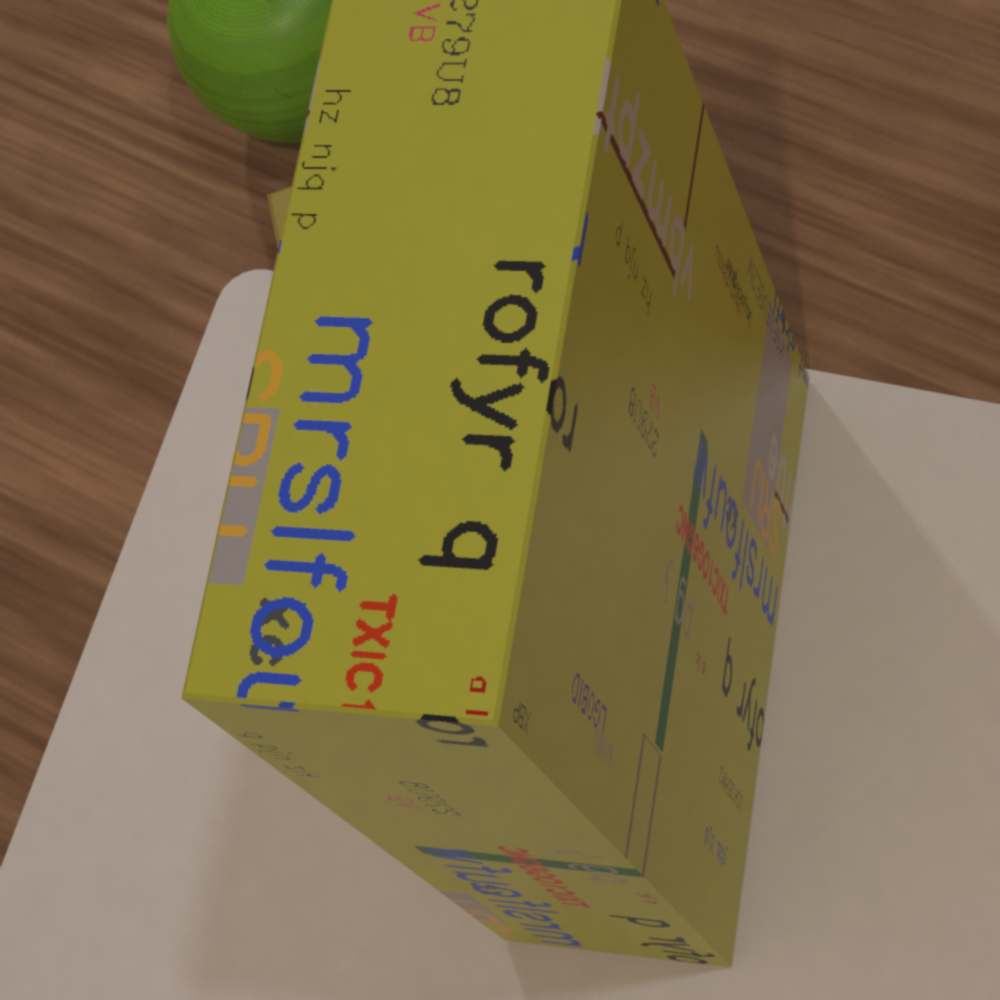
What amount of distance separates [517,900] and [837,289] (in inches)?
7.71

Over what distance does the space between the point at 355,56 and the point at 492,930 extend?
0.231 metres

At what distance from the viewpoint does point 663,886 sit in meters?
0.507

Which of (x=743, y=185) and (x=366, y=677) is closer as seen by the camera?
(x=366, y=677)

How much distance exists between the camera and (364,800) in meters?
0.466

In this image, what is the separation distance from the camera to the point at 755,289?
560mm

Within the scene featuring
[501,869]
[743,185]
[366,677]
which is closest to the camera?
[366,677]

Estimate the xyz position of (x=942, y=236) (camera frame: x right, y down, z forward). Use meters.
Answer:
(0.117, -0.070, 0.636)

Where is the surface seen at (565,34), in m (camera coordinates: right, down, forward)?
(0.012, -0.085, 0.439)

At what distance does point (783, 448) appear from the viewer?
60.1 centimetres

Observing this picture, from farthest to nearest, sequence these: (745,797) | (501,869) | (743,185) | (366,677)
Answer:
1. (743,185)
2. (745,797)
3. (501,869)
4. (366,677)

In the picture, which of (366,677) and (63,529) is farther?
(63,529)

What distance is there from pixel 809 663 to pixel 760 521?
4.3 centimetres

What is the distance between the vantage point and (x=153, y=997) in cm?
61.5

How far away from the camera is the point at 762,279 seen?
1.860 ft

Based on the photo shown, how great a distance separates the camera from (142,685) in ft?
2.129

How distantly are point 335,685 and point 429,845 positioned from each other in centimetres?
10.2

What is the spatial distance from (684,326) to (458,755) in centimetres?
12.2

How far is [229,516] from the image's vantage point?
1.382 feet

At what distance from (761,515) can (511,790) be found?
164 mm

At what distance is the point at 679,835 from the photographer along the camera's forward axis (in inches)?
20.41

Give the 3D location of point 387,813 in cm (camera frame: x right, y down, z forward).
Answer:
(-2.2, 6.2, 47.4)
